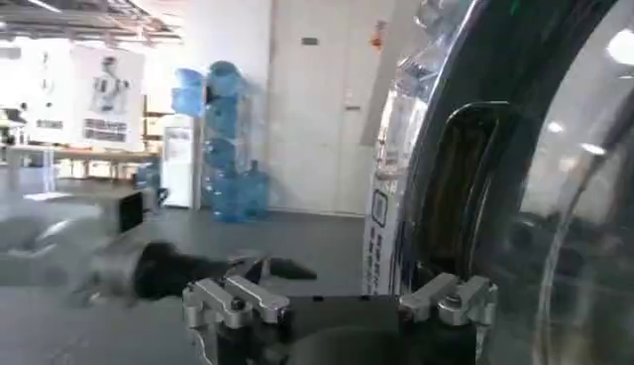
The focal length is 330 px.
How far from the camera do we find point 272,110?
304.7cm

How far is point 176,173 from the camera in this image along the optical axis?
2.649m

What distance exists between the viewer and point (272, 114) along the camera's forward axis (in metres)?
3.048
